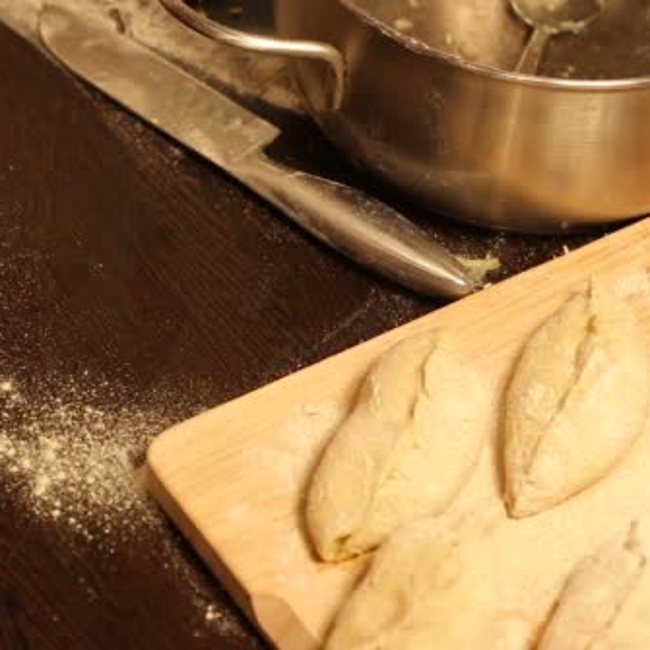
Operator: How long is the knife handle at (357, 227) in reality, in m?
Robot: 0.121 m
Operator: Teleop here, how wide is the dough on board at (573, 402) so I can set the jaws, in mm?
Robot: 56 mm
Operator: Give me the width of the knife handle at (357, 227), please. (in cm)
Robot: 2.8 cm
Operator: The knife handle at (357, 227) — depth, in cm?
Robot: 88.5 cm
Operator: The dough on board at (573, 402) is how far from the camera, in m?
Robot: 0.796 m
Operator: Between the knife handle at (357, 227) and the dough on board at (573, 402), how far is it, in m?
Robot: 0.138 m
